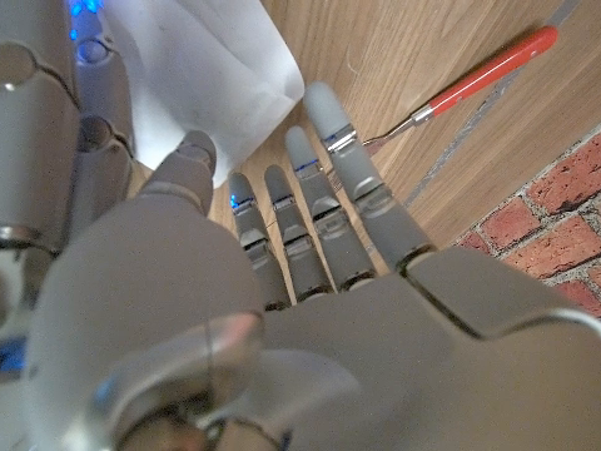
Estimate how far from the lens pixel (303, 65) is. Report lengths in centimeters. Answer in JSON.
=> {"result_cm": 17.0}
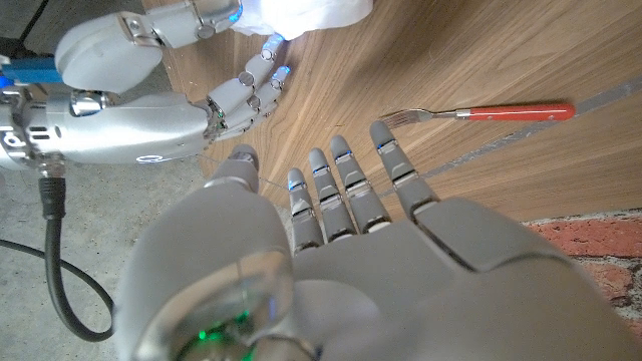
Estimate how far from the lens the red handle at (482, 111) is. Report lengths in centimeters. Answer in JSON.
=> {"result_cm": 25.6}
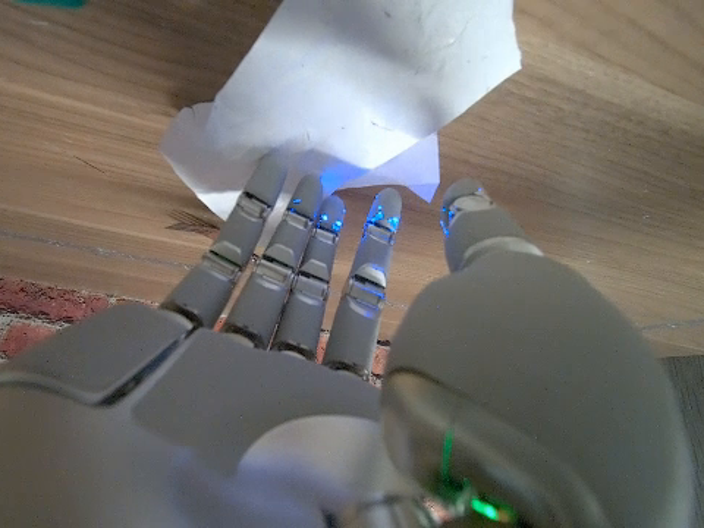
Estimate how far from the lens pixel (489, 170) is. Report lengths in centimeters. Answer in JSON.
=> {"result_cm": 20.7}
